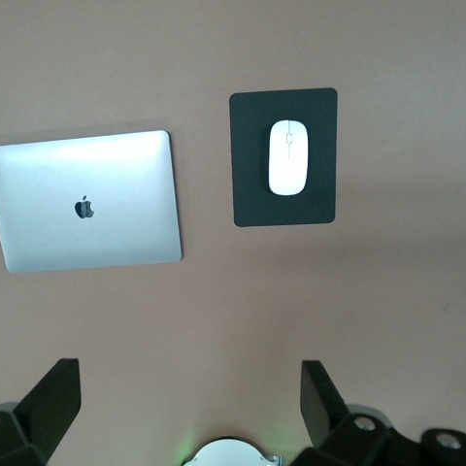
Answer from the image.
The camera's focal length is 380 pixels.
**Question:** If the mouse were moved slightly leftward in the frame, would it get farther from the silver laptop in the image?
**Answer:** No

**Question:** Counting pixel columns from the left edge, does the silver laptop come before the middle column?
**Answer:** Yes

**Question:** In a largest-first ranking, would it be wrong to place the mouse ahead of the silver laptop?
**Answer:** Yes

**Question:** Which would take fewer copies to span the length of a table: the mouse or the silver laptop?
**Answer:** The silver laptop

